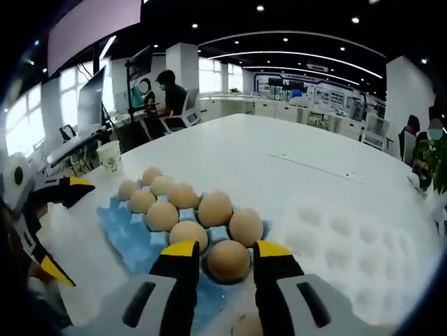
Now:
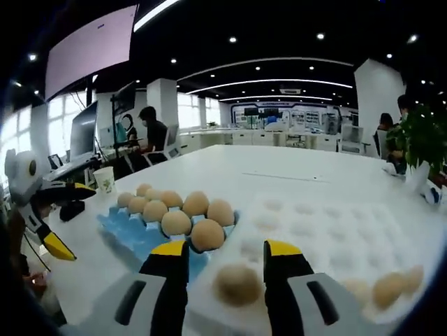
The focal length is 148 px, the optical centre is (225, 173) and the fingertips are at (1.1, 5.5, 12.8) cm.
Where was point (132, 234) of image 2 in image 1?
[135, 239]
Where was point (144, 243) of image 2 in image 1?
[147, 258]
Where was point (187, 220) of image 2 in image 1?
[203, 234]
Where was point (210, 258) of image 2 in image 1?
[228, 300]
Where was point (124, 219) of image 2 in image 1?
[126, 217]
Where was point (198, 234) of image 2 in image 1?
[216, 259]
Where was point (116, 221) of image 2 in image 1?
[118, 217]
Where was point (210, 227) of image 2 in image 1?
[233, 252]
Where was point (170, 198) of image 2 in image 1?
[182, 196]
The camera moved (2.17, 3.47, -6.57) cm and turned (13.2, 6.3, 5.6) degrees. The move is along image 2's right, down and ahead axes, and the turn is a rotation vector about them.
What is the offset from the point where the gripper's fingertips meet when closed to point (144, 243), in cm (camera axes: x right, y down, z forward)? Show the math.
Match in image 1: (147, 258)
Lens distortion: too large to triangulate
Depth ≈ 15.8 cm
Right of the camera ≈ -10.8 cm
Down from the camera ≈ 9.2 cm
Offset = (right, down, depth) - fingertips = (-10.8, 9.2, 15.8) - (1.1, 5.5, 12.8) = (-11.9, 3.7, 3.0) cm
Would the fingertips close on that exact spot? no
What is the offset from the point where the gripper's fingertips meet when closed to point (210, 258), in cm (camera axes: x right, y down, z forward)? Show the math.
Match in image 1: (228, 300)
Lens distortion: too large to triangulate
Depth ≈ 13.4 cm
Right of the camera ≈ -1.6 cm
Down from the camera ≈ 8.7 cm
Offset = (right, down, depth) - fingertips = (-1.6, 8.7, 13.4) - (1.1, 5.5, 12.8) = (-2.7, 3.2, 0.6) cm
Would the fingertips close on that exact spot? no
